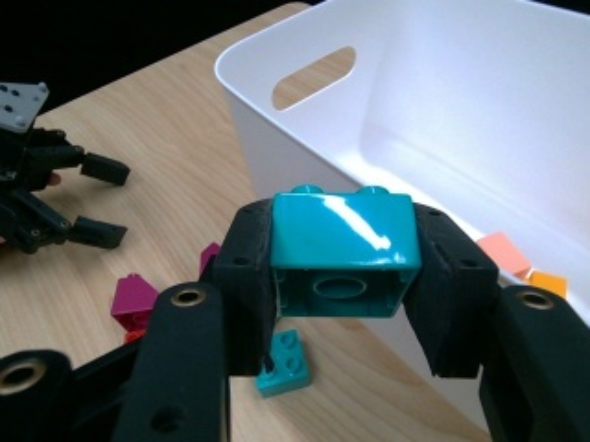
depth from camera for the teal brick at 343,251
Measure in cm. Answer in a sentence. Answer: From the look of it, the teal brick at 343,251 is 9.0 cm from the camera.
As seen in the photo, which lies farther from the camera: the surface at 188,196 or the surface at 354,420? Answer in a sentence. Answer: Of the surface at 188,196 and the surface at 354,420, the one sitting further away is the surface at 188,196.
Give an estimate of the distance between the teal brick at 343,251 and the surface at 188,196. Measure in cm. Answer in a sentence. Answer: The real-world distance between the teal brick at 343,251 and the surface at 188,196 is approximately 31.1 cm.
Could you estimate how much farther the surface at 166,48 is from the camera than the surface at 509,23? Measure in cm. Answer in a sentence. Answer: In this image, the surface at 166,48 is behind the surface at 509,23 by roughly 57.4 cm.
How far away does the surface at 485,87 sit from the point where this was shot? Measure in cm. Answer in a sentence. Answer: The surface at 485,87 appears at a camera distance of 28.7 cm.
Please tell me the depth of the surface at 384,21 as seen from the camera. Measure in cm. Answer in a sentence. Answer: The surface at 384,21 is at a depth of 30.4 cm.
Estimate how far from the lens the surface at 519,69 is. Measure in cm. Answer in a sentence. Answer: From the look of it, the surface at 519,69 is 26.1 cm from the camera.
